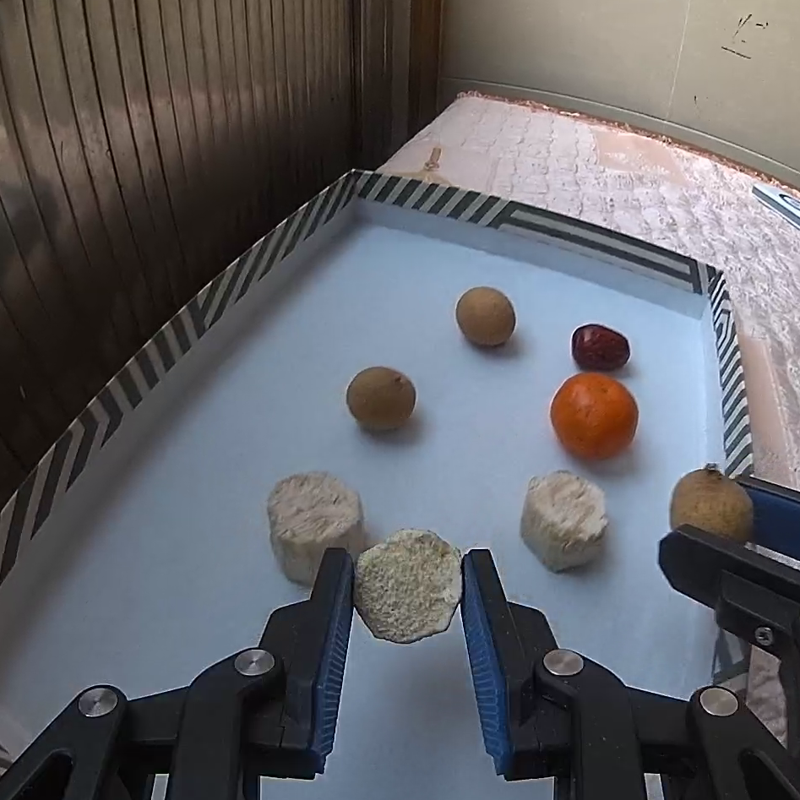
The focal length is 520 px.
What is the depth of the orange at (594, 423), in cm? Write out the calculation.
Physical size ≈ 3.2 cm
Edge pixels: (594, 372), (594, 459)
Size in pixels = 459 - 372 = 87 px
Depth = focal length * physical size / size in pixels = 520 * 3.2 / 87 = 19.1 cm
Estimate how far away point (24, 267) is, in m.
0.21
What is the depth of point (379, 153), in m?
0.67
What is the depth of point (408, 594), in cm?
11.6
